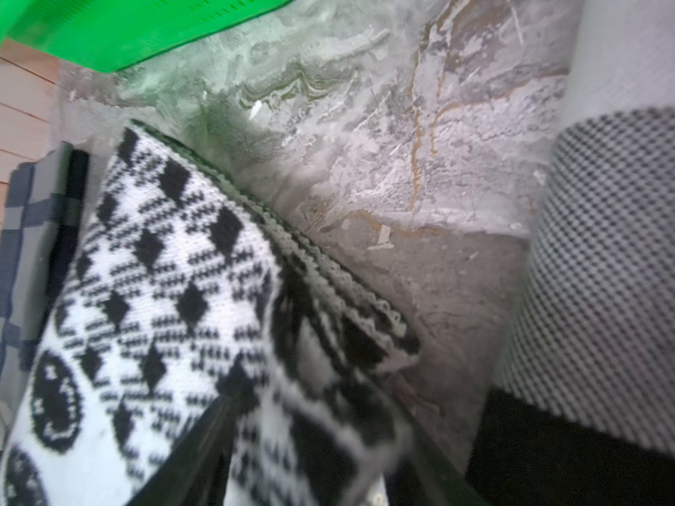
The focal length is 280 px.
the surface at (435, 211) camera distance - 12cm.
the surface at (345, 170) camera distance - 15cm.
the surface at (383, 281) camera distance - 13cm.
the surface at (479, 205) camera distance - 12cm.
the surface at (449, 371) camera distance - 11cm.
